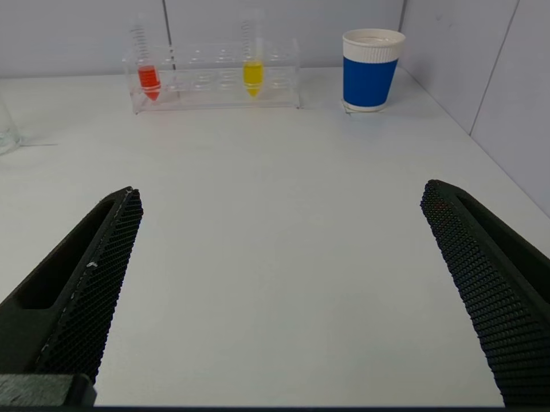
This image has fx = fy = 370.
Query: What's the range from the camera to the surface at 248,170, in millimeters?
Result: 399 mm
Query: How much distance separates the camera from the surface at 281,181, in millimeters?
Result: 383 mm
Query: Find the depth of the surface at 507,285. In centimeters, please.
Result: 8.4 cm
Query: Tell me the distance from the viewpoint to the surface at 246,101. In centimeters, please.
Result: 53.7 cm
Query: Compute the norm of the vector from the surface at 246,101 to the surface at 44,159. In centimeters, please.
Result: 27.3 cm
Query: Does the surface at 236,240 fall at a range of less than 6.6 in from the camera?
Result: no
